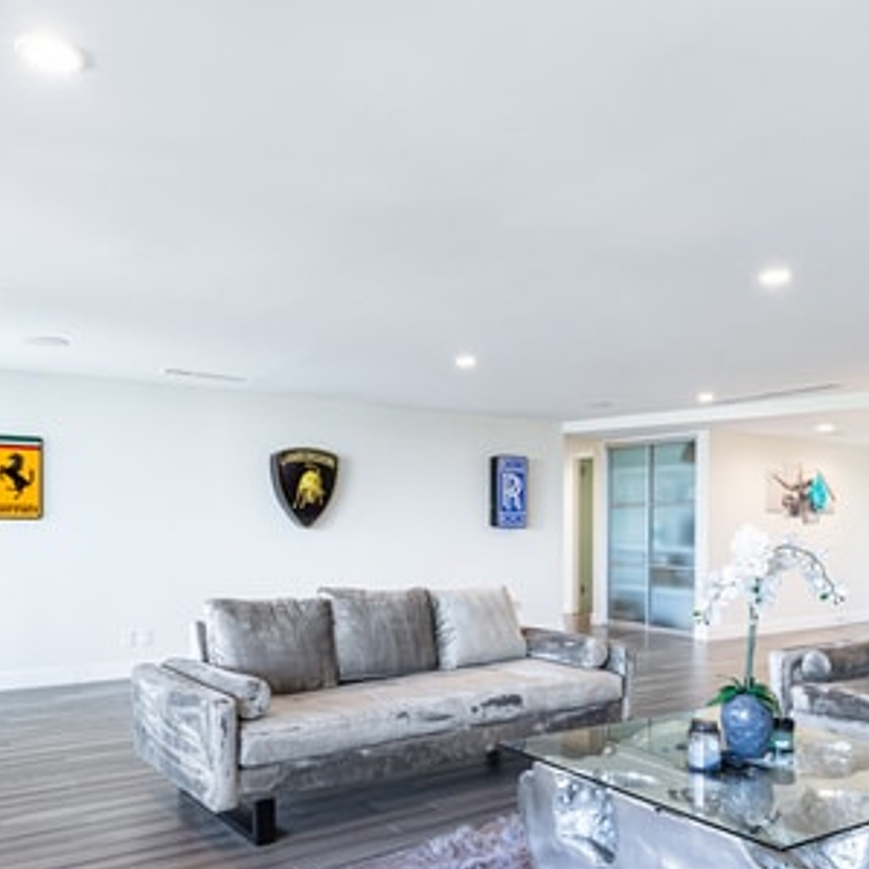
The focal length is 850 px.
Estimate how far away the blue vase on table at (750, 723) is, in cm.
273.4
